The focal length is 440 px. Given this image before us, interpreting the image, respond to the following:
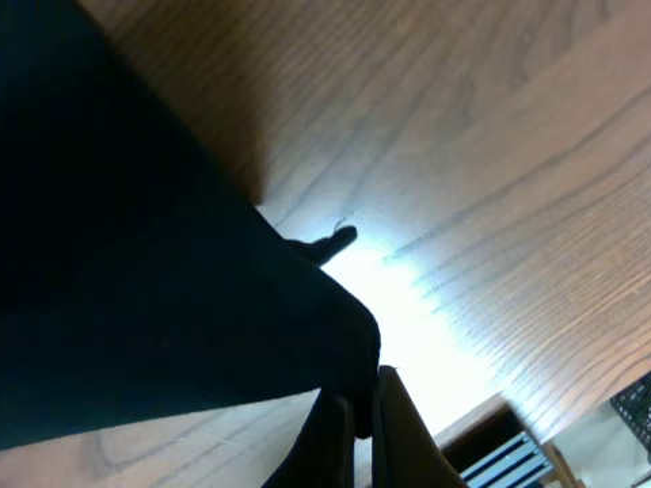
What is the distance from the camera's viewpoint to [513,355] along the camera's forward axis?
0.300 meters

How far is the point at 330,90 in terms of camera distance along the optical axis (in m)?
0.209

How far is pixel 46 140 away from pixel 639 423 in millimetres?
1962

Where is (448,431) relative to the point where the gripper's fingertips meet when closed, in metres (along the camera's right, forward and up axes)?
(0.085, 0.228, -0.106)

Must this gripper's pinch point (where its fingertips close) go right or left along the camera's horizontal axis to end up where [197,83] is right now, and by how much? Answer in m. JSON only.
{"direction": "left", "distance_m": 0.064}

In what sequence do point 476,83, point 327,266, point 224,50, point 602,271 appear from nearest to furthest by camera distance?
point 224,50
point 476,83
point 327,266
point 602,271

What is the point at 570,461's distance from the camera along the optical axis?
1.741 meters

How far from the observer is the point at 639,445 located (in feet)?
5.811

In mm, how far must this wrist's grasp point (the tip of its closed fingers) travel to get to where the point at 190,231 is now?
148

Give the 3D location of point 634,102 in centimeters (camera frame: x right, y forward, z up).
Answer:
(17.4, 23.3, 8.0)

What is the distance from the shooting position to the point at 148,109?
201mm

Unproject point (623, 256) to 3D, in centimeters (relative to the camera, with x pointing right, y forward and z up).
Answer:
(20.0, 27.8, -0.9)

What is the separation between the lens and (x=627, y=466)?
182.9 centimetres

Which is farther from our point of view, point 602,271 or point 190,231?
point 602,271

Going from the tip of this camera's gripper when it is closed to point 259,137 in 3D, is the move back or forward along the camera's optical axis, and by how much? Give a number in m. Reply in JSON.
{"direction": "forward", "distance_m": 0.119}

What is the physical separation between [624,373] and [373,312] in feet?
0.734

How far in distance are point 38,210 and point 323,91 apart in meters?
0.141

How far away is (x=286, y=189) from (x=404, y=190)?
0.063 metres

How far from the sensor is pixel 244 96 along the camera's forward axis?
20.6cm

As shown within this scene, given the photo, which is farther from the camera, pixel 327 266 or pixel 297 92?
pixel 327 266

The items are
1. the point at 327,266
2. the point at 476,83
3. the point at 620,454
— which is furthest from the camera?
the point at 620,454

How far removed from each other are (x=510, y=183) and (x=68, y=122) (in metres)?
0.222

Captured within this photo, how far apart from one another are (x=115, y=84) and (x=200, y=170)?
0.049 meters

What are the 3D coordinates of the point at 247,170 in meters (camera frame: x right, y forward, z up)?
(-0.038, 0.220, 0.036)

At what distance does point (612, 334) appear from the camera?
30.7cm

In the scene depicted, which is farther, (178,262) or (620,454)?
(620,454)

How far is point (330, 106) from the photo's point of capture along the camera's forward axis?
21.2 centimetres
